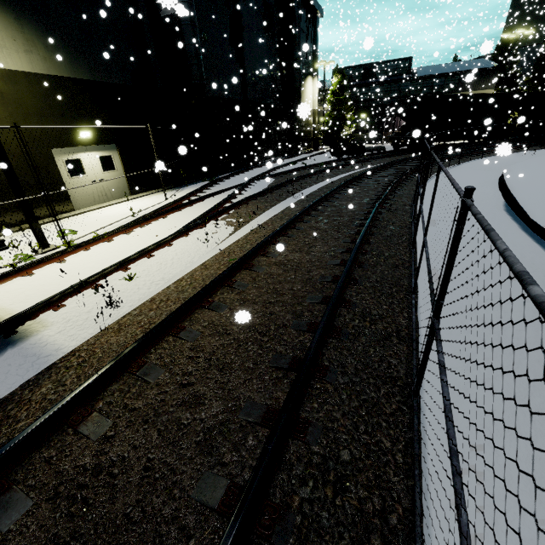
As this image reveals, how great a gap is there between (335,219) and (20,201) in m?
8.57

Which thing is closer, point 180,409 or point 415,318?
point 180,409

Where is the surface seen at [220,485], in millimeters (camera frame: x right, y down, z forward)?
(-405, 1679, 2145)

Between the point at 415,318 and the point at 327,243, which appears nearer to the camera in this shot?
the point at 415,318

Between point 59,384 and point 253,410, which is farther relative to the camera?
point 59,384

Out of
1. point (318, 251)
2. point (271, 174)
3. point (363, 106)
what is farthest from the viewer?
point (363, 106)

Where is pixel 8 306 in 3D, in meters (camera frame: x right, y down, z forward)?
(-4.67, 0.59, 4.82)

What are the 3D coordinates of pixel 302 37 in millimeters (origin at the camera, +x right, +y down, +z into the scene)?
(3571, -27711, 32188)

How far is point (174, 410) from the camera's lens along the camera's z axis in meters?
2.81

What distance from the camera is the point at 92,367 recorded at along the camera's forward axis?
3.42 m

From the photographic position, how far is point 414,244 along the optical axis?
6.10 meters

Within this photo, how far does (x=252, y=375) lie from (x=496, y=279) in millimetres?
4762

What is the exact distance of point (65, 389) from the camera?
3.12 m

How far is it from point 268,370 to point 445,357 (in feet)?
7.23

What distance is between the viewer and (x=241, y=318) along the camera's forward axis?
2480 mm

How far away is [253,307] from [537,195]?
11.0 m

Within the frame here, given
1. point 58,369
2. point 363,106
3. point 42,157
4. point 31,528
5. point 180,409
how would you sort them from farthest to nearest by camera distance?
point 363,106, point 42,157, point 58,369, point 180,409, point 31,528

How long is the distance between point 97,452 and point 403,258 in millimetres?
5817

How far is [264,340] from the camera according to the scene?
3.68 m

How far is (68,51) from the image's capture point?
35.7 ft

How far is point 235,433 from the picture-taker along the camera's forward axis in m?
2.55

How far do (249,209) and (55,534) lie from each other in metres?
9.20

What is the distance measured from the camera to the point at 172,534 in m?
1.93
